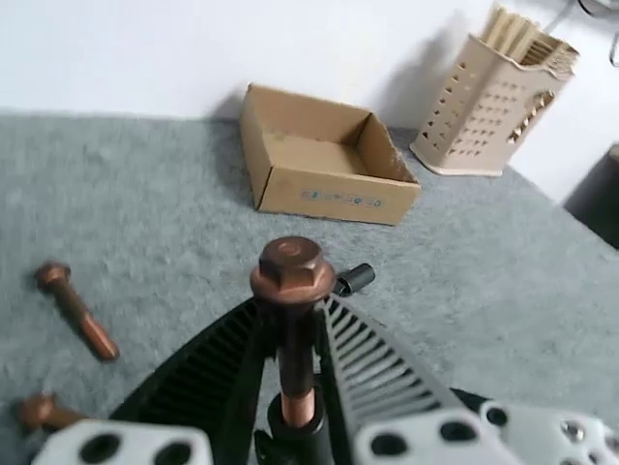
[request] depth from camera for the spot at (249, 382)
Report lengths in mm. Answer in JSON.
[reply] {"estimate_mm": 99}
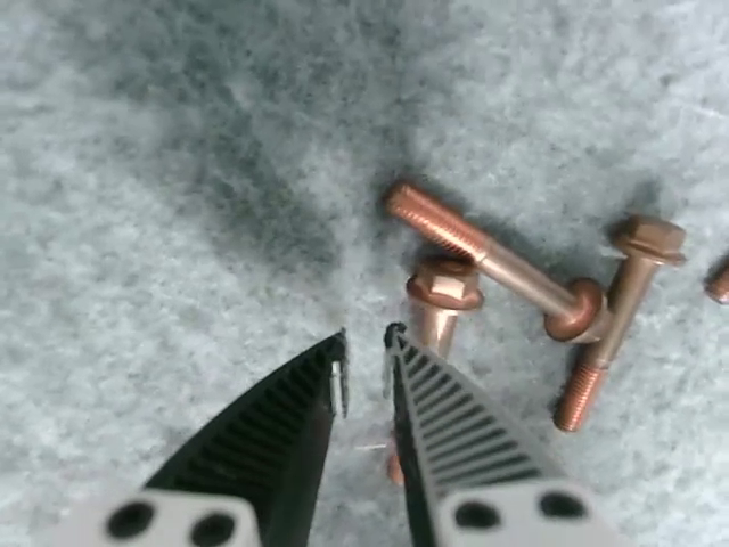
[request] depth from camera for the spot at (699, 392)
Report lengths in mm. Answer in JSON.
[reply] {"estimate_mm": 196}
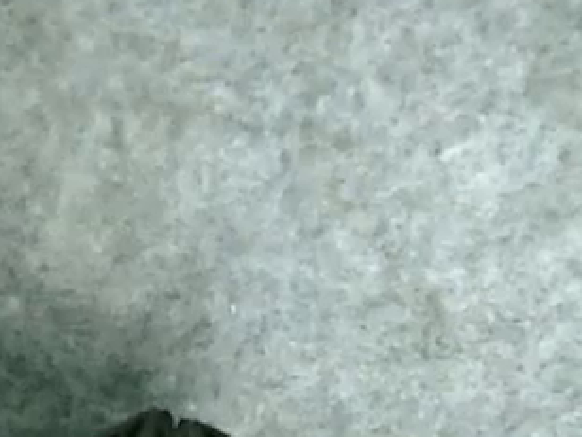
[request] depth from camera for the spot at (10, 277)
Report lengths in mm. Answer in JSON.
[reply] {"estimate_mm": 130}
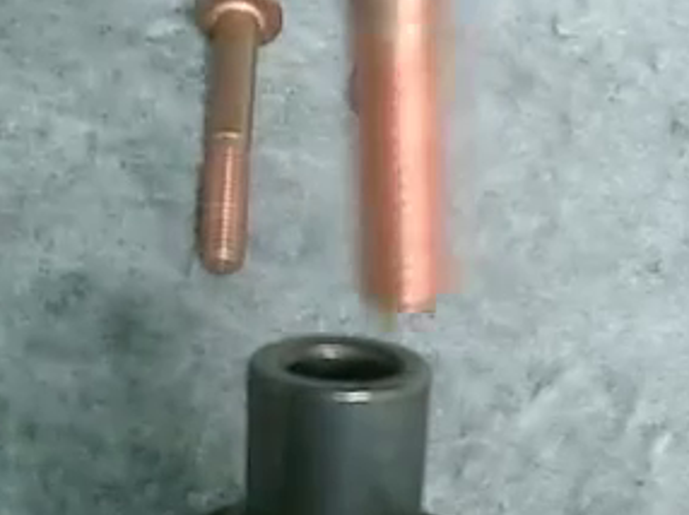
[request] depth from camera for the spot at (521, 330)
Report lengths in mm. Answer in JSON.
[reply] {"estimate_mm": 231}
